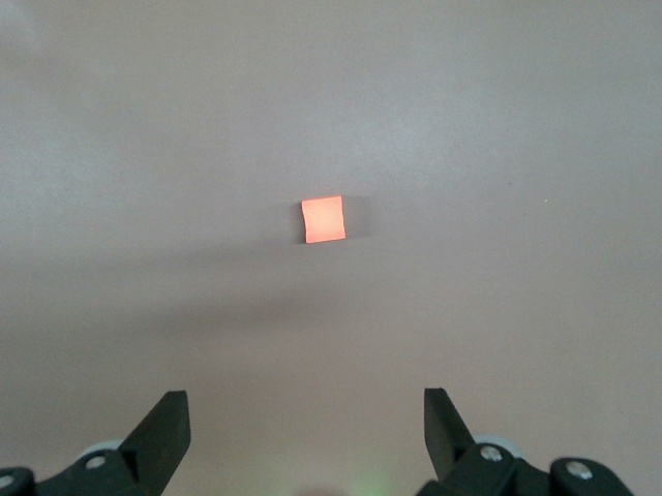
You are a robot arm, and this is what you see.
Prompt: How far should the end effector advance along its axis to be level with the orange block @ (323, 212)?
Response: approximately 44.3 cm

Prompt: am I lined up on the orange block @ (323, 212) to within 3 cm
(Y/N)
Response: N

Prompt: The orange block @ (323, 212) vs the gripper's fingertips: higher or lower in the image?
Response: higher

